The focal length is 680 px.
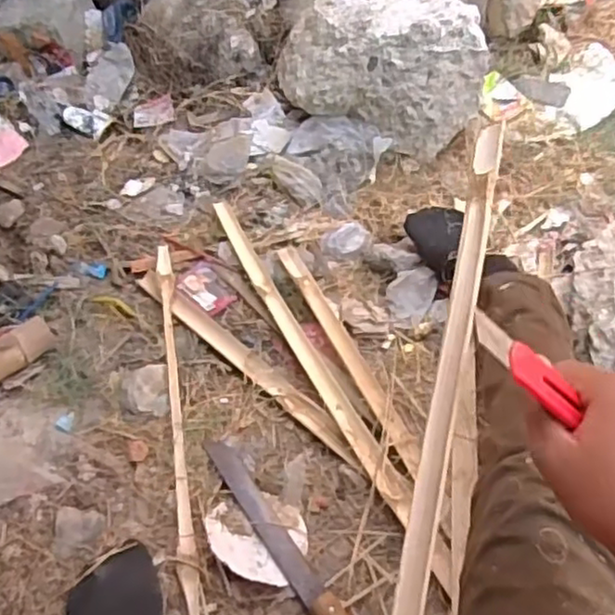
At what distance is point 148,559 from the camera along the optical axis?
2.526 ft

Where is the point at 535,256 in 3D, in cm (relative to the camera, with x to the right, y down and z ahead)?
(34.8, -8.0, 103.8)

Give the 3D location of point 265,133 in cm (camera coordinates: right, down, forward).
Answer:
(-7.3, -30.4, 115.8)

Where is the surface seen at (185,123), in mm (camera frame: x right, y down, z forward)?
(-218, -327, 1181)

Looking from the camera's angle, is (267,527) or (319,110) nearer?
(267,527)

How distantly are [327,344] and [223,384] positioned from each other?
152 millimetres

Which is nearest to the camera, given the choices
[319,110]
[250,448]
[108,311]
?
[250,448]

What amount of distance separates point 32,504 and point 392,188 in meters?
0.700

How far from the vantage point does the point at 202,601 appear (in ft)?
2.440

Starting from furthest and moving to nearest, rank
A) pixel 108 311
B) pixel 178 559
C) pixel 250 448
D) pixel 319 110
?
pixel 319 110 → pixel 108 311 → pixel 250 448 → pixel 178 559

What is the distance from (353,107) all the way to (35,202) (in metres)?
0.544

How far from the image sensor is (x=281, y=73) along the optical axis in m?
1.192

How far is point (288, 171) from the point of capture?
3.573 feet

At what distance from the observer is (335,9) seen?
3.629 ft

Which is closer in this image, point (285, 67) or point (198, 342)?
point (198, 342)

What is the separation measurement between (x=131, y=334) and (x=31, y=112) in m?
0.524

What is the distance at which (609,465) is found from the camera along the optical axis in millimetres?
366

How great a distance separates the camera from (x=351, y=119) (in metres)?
1.125

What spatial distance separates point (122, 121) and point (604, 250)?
2.714ft

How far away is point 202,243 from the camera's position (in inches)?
41.14

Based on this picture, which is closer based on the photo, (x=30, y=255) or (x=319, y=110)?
(x=30, y=255)

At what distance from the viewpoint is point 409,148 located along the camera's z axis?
1.158 metres

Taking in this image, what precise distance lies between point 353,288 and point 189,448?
33.0 centimetres
